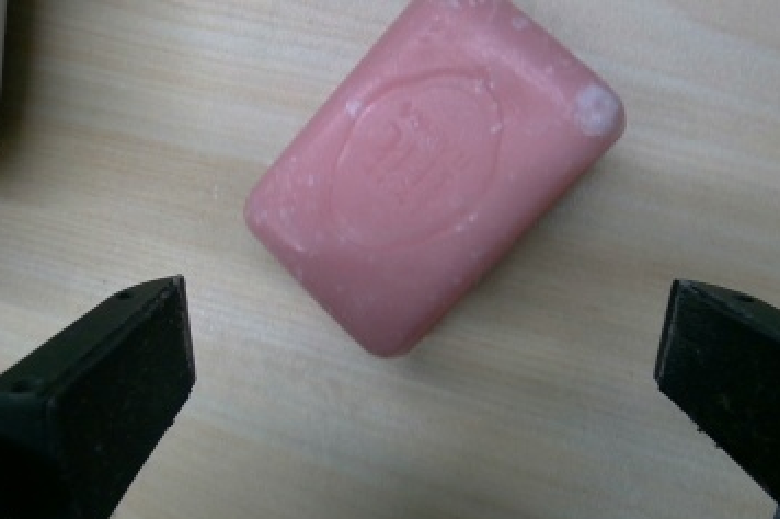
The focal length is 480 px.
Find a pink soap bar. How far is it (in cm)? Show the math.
Location: (469, 119)
Edges: (302, 285), (548, 36)
Size in pixels = sqrt((548 - 302)^2 + (285 - 36)^2) = 350 px
Real size ≈ 7.4 cm
Distance from the camera = focal length * real size / size in pixels = 480 * 7.4 / 350 = 10.1 cm
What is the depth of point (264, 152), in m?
0.141
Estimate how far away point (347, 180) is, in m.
0.104
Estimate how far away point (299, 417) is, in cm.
14.3
